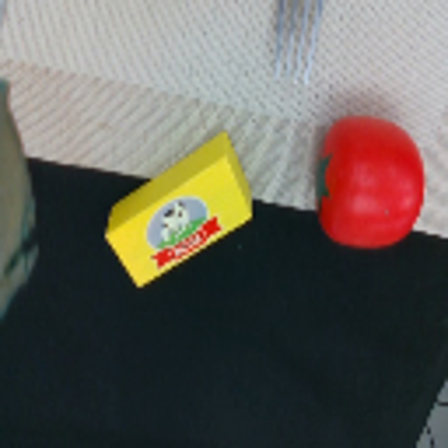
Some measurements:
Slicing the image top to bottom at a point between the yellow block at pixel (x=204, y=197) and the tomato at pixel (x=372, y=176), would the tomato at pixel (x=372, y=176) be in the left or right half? right
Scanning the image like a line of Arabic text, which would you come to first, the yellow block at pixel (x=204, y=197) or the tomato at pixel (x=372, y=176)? the tomato
